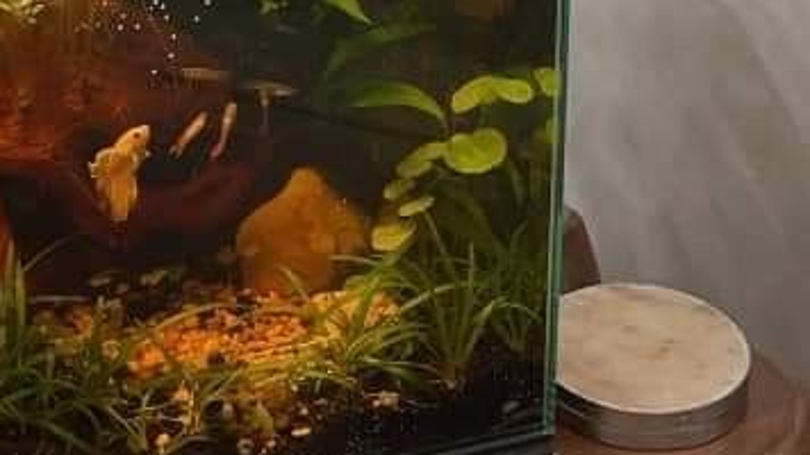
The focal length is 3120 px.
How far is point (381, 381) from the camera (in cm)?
134.8
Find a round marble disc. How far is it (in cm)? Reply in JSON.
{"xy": [649, 367], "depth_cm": 143.3}
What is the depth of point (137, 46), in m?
1.253
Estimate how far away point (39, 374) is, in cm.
128.9
